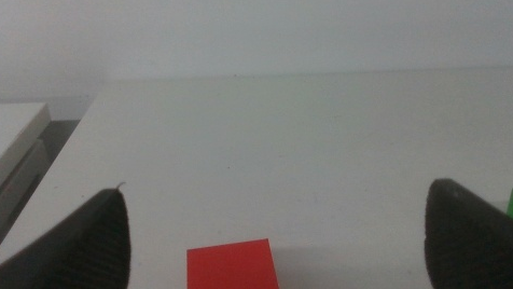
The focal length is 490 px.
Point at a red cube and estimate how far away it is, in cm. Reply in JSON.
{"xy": [230, 265], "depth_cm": 27.8}
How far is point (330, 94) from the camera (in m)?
0.584
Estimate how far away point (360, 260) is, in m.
0.346
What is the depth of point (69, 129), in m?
0.639
